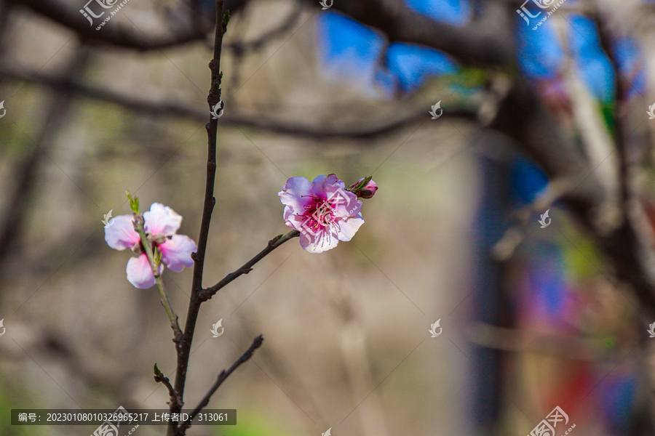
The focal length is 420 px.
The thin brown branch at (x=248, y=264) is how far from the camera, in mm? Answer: Roughly 158 mm from the viewpoint.
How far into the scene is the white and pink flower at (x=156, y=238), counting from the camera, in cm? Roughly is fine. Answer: The white and pink flower at (x=156, y=238) sits about 19 cm away.
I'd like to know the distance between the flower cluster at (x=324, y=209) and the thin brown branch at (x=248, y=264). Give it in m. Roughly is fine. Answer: 0.04 m
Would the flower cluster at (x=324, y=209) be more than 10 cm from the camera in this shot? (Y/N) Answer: Y
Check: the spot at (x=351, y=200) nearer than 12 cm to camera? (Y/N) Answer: N
